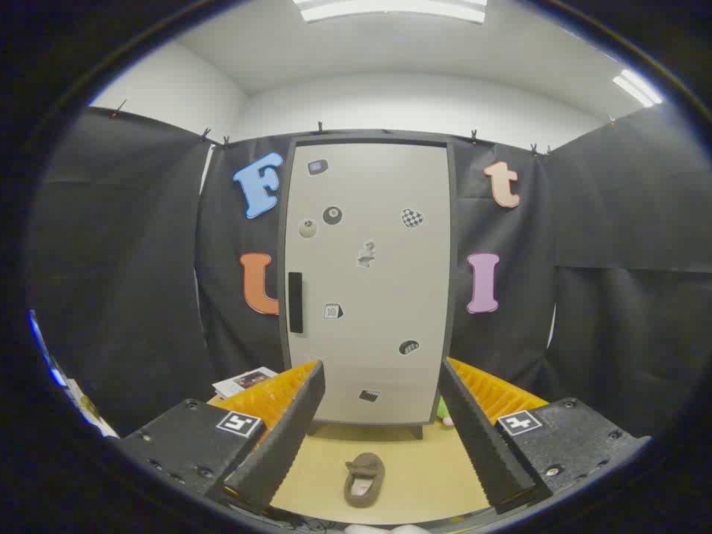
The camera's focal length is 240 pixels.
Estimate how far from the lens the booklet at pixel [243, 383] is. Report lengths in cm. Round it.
72 cm from the camera.
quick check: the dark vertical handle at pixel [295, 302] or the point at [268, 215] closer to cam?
Pretty sure it's the dark vertical handle at pixel [295, 302].
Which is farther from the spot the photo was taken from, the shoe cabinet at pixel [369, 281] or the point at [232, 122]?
That would be the point at [232, 122].
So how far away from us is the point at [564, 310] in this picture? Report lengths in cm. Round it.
Maybe 87 cm.
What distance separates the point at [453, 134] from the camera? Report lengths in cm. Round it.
The camera is 102 cm from the point at [453, 134].
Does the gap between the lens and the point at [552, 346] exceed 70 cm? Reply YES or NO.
YES
